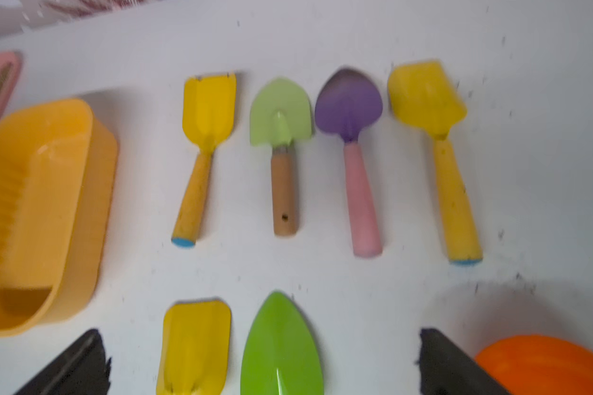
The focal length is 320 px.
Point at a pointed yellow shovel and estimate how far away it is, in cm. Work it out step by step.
Position in the image: (198, 323)
Edge pixels: (159, 370), (225, 378)
Apparent span = sqrt((225 - 159)^2 + (378 - 370)^2) = 66 px
Real span: about 5.8 cm
Depth = focal length * real span / apparent span = 320 * 5.8 / 66 = 28.1 cm
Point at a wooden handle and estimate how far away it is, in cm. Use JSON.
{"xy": [462, 241], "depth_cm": 26.4}
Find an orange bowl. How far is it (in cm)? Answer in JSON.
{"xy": [572, 388], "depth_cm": 20.2}
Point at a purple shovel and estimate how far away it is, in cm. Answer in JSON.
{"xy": [348, 107], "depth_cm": 33.9}
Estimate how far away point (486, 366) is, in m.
0.221
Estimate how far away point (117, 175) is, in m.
0.399
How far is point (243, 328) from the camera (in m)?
0.301
